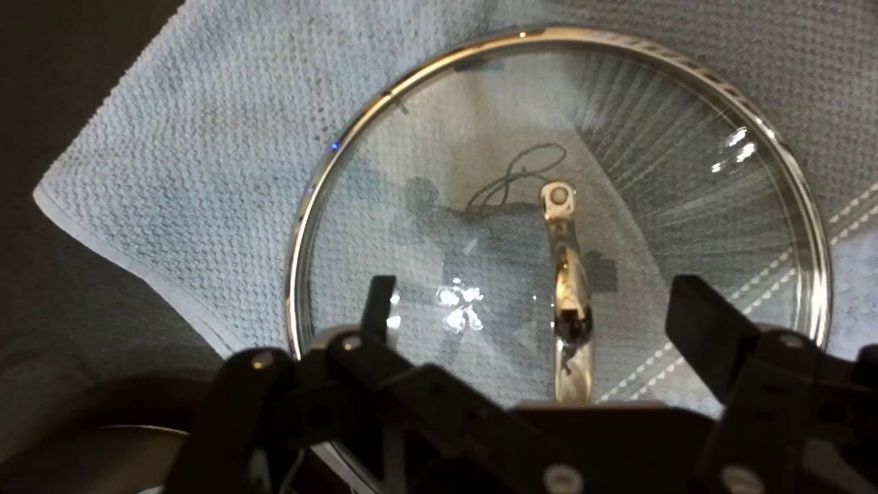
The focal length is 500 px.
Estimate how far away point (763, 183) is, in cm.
23.4
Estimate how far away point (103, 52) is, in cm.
24.5
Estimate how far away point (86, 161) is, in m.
0.232
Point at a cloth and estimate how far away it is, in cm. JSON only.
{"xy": [172, 187], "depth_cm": 23.3}
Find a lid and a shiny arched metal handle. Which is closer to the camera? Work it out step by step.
Lid: at (577, 107), depth ~ 23.3 cm
Shiny arched metal handle: at (571, 324), depth ~ 18.3 cm
Compare the depths: 18.3 < 23.3
Closer to the camera: shiny arched metal handle
